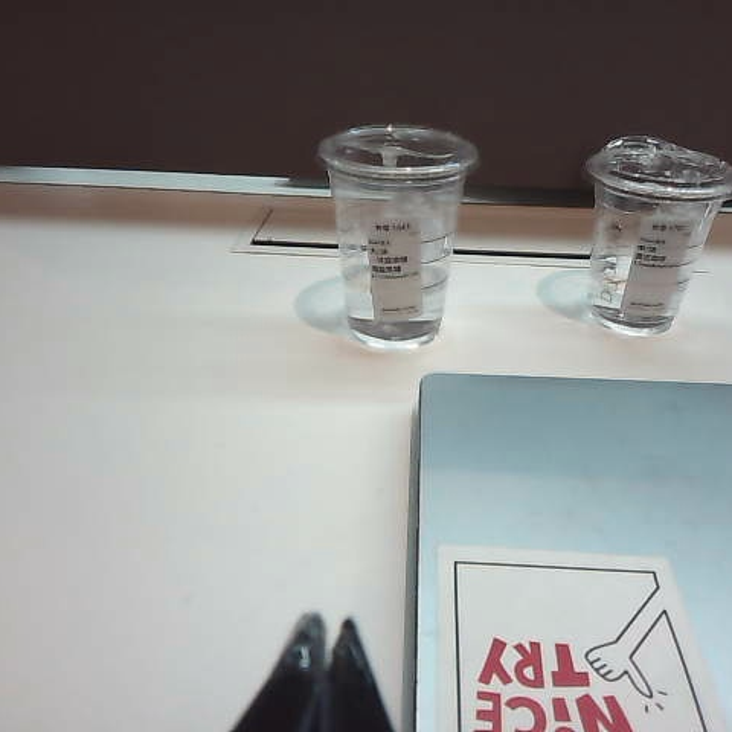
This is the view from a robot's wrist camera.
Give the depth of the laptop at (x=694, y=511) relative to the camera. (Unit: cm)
29.9 centimetres

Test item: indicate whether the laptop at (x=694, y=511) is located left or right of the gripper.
Right

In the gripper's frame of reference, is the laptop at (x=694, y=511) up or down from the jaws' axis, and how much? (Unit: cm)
11.9 centimetres down

